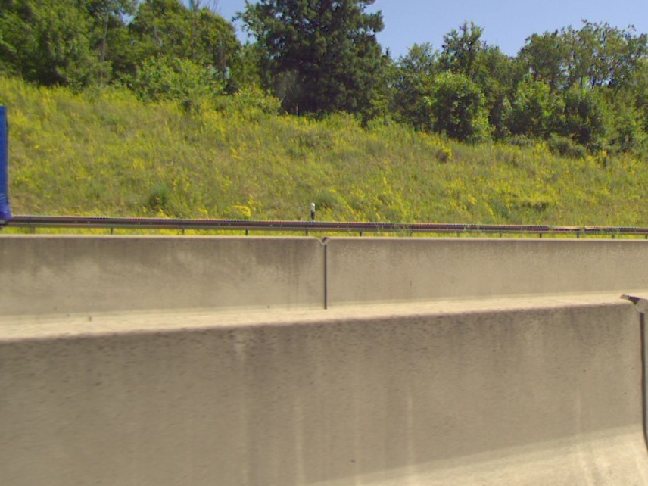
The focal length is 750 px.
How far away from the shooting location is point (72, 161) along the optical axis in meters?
15.8

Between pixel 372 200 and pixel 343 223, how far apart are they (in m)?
6.24

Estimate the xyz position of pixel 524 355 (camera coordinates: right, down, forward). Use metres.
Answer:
(0.93, 0.50, 3.38)

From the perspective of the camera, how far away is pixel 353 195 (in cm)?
3107

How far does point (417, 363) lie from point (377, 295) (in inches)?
176

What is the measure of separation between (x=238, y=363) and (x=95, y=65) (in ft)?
106

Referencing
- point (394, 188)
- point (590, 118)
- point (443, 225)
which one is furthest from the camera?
point (590, 118)

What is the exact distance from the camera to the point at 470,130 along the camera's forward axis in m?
42.0

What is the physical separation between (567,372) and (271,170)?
92.1ft

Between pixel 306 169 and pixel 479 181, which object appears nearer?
pixel 306 169

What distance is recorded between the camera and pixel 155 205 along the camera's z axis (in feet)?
87.9

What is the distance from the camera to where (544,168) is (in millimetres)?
39240

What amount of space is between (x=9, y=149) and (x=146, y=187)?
11.9 metres

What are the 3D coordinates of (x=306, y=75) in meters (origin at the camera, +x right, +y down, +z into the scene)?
(-1.46, -14.84, 68.87)

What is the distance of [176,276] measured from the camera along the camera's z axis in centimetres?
680

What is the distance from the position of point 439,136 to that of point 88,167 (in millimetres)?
26640

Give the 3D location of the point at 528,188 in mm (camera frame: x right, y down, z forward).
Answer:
(10328, -2671, 36624)

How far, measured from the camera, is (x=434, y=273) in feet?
25.8

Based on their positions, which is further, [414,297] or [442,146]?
[442,146]

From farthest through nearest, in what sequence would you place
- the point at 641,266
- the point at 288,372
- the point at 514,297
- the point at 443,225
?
1. the point at 443,225
2. the point at 641,266
3. the point at 514,297
4. the point at 288,372

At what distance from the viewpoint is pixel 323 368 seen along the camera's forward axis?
2.96 m

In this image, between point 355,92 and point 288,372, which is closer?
point 288,372

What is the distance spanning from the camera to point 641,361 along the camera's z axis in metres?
3.74
